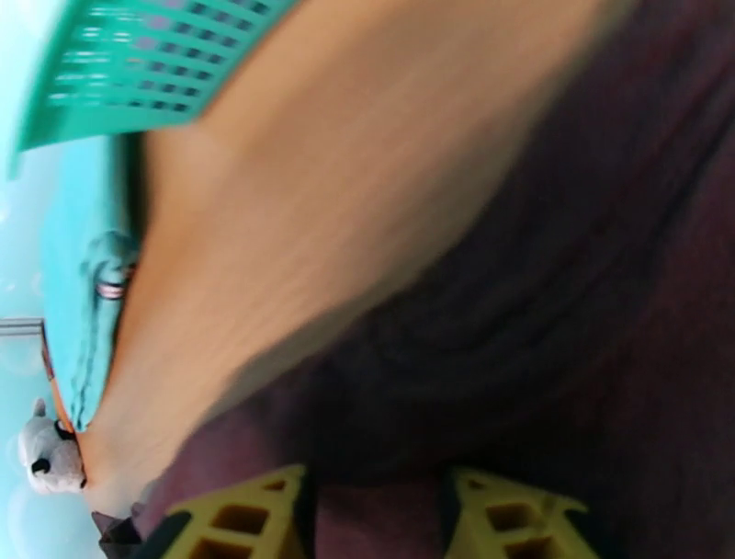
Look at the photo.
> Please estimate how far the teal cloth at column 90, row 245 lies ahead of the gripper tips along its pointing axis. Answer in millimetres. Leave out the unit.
111
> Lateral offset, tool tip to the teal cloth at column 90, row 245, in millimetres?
left 172
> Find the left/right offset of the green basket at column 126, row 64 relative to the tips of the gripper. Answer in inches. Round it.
left 4
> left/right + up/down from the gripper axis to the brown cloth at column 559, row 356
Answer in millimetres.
right 41, up 32
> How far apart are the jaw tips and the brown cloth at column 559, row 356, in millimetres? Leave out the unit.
53
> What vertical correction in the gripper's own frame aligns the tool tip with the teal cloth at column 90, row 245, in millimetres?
up 27
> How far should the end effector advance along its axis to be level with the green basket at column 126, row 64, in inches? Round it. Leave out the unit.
3
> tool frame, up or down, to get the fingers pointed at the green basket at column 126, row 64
up
